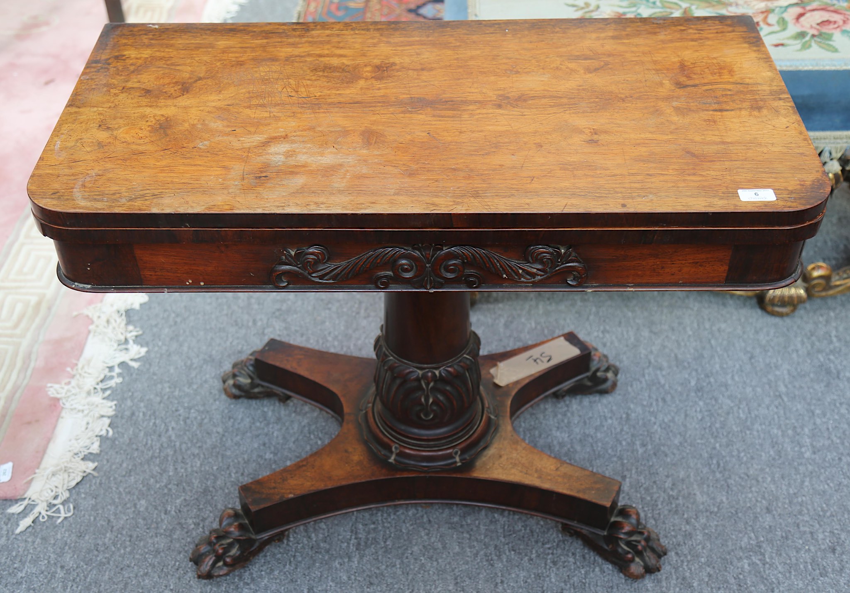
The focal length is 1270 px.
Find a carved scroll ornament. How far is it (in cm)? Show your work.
Location: (429, 265)
Endpoints: (271, 270), (582, 265)
Apparent span = √((582 - 271)² + (270 - 265)²) = 311 px
Real span ≈ 34.6 cm
Depth = focal length · real span / apparent span = 1270 · 34.6 / 311 = 141.3 cm
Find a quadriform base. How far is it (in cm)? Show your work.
Location: (433, 478)
Endpoints: (245, 485), (616, 482)
Apparent span = √((616 - 245)² + (485 - 482)²) = 371 px
Real span ≈ 53.1 cm
Depth = focal length · real span / apparent span = 1270 · 53.1 / 371 = 181.8 cm
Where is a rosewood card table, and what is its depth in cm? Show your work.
Location: (428, 225)
Endpoints: (47, 231), (820, 213)
Apparent span = √((820 - 47)² + (231 - 213)²) = 773 px
Real span ≈ 90.5 cm
Depth = focal length · real span / apparent span = 1270 · 90.5 / 773 = 148.7 cm
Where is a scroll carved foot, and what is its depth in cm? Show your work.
Location: (626, 543)
Endpoints: (562, 525), (660, 558)
Apparent span = √((660 - 562)² + (558 - 525)²) = 103 px
Real span ≈ 14.4 cm
Depth = focal length · real span / apparent span = 1270 · 14.4 / 103 = 177.6 cm
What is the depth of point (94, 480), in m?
1.918
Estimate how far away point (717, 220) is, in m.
1.362
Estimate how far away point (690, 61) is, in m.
1.586
